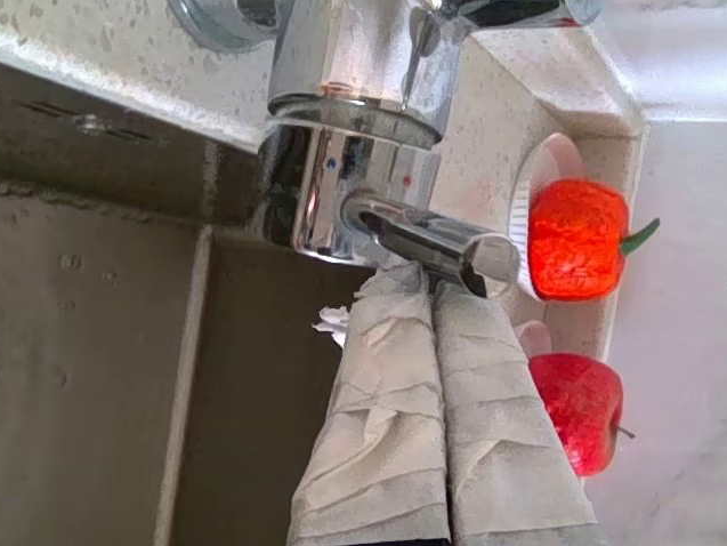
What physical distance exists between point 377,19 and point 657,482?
42.1 cm

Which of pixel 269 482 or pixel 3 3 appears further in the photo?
pixel 269 482

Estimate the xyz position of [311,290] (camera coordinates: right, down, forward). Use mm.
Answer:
(-35, 12, 496)

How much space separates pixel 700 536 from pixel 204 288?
1.226ft

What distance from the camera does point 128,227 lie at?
1.537 ft

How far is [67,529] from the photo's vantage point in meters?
0.442

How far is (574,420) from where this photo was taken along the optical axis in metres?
0.450

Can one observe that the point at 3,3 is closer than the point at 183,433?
Yes

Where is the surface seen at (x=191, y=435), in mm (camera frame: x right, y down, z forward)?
(-122, 116, 523)

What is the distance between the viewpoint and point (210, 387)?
0.520 metres

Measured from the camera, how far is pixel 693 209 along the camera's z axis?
513 millimetres

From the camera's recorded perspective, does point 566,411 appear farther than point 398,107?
Yes

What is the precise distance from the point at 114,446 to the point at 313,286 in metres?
0.163

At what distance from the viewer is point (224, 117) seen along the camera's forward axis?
23.7 centimetres

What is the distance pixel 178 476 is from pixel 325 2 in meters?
0.414

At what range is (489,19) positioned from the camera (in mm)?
193

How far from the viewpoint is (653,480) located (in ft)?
1.647

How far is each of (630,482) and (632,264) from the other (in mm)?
151

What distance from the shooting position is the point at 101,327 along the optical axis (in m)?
0.451

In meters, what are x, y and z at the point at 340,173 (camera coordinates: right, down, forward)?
(-0.006, -0.024, 0.189)

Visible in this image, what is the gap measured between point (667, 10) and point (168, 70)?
9.79 inches
